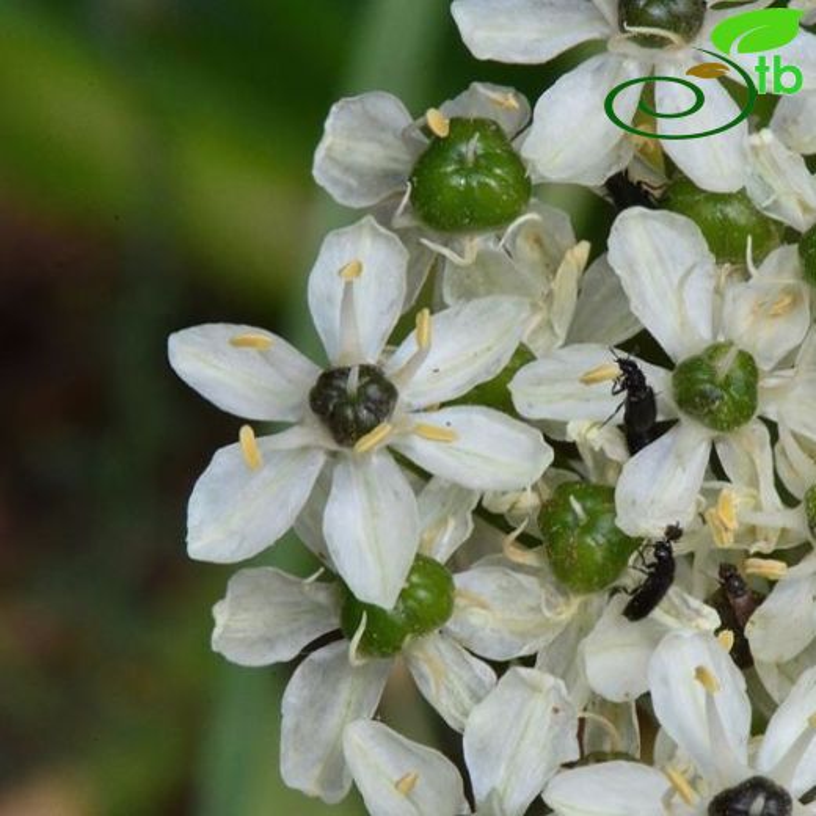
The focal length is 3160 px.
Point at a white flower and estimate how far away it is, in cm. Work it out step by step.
Pixel: (383, 404)
Edges: (189, 529), (521, 300)
Size in the image = √((521 − 189)² + (529 − 300)²) = 403 px
Actual size ≈ 1.9 cm
Depth = focal length × actual size / size in the image = 3160 × 1.9 / 403 = 14.9 cm
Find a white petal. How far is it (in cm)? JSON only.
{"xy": [479, 449], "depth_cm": 14.7}
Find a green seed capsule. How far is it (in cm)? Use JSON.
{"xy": [469, 179], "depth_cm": 15.0}
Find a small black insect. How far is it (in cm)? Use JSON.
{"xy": [636, 404], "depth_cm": 14.7}
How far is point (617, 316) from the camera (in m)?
0.152
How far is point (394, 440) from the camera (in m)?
0.151
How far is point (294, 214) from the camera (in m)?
0.201
